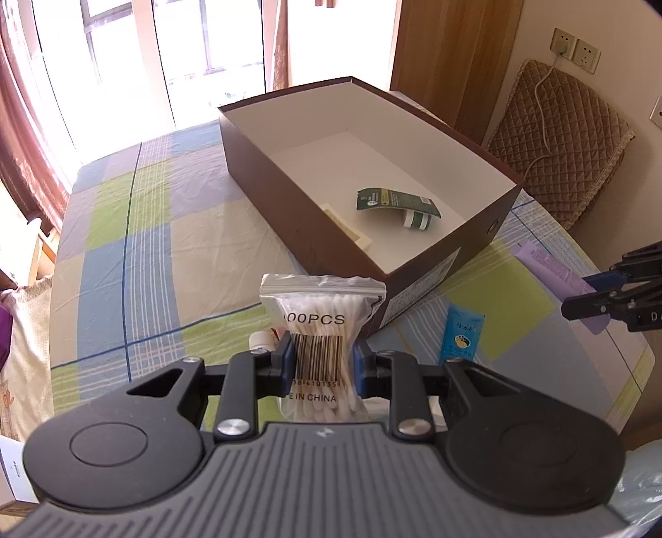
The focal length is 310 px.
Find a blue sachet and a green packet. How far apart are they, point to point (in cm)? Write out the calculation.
Blue sachet: at (462, 331), depth ≈ 30.5 cm
Green packet: at (396, 201), depth ≈ 39.7 cm
Offset in the image plane ≈ 16.5 cm
Depth offset = 39.7 - 30.5 = 9.2 cm
Straight-line distance = √(offset in the image plane² + depth offset²) = √(16.5² + 9.2²) = 18.9 cm
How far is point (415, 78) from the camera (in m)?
0.707
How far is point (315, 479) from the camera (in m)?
0.046
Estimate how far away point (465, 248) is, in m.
0.310
